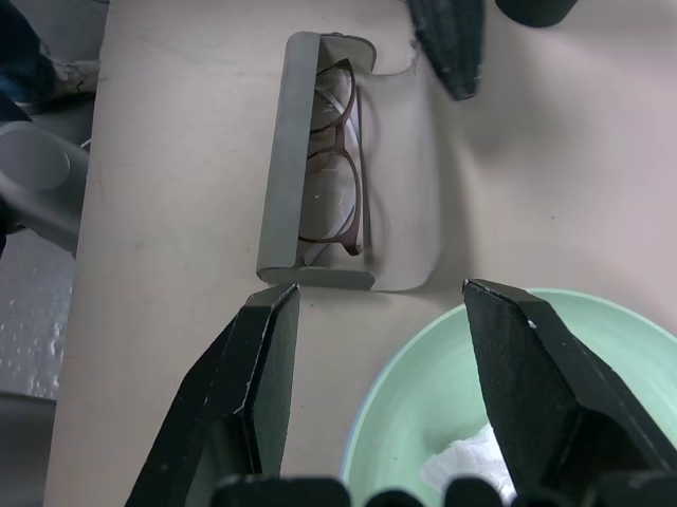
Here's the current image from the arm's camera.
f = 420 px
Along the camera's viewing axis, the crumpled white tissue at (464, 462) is 17.9 cm out.
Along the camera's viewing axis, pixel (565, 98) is 27.3 cm out.
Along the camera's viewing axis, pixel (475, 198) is 23.8 cm out.
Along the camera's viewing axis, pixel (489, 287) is 9.1 cm out.
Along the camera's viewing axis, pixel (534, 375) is 7.0 cm out.
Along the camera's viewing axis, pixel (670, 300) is 22.9 cm out.
